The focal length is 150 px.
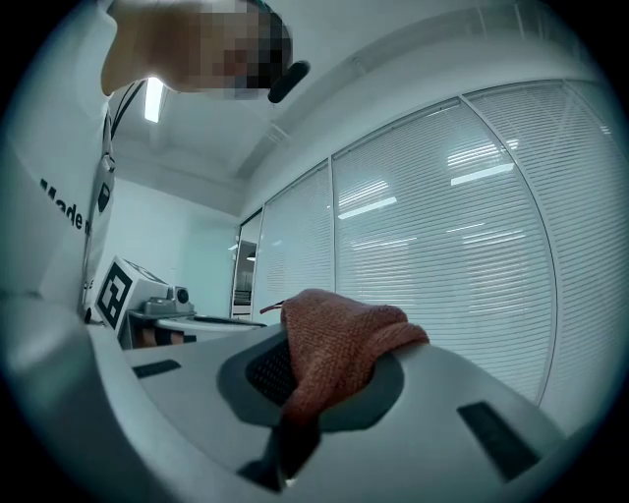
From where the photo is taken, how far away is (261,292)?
1405 millimetres

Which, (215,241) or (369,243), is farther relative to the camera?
(215,241)

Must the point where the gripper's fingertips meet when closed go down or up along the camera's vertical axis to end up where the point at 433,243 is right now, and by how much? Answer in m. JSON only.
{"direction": "up", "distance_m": 0.079}

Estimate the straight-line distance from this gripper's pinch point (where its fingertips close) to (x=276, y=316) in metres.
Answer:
1.228

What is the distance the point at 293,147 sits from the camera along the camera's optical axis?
1.557 meters

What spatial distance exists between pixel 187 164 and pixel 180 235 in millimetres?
1225

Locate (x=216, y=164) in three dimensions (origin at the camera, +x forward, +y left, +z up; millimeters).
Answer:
(2153, 1762, 1513)

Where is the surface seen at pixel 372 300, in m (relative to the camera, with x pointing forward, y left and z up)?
(0.696, -0.291, -0.258)

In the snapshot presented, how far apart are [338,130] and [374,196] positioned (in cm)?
79.4

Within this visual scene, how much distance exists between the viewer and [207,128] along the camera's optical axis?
1.525m

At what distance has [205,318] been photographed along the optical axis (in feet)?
0.462

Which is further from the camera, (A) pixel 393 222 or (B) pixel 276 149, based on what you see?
(B) pixel 276 149

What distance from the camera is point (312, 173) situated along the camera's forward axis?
124.3 centimetres

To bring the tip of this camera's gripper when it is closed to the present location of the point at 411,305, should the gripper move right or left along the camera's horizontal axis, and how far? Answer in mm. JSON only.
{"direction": "right", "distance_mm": 433}

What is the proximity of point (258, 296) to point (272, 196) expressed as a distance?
1.101m

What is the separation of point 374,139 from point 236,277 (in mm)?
2462

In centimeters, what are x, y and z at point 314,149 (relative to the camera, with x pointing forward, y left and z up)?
(125.4, 1.1, 94.3)

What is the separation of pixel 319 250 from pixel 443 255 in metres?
0.713

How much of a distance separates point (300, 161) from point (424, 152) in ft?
3.652

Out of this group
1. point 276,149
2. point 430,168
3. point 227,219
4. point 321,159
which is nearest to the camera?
point 430,168

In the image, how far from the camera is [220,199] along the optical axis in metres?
2.171

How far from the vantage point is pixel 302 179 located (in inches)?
52.01

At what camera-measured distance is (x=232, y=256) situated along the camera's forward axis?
220.3cm

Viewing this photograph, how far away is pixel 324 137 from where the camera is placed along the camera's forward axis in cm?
118.5

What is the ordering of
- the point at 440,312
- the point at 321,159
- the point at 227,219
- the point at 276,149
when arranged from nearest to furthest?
the point at 440,312 < the point at 321,159 < the point at 276,149 < the point at 227,219

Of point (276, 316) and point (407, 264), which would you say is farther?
point (276, 316)

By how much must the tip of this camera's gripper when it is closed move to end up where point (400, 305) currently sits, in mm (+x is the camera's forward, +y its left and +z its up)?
(495, -398, -205)
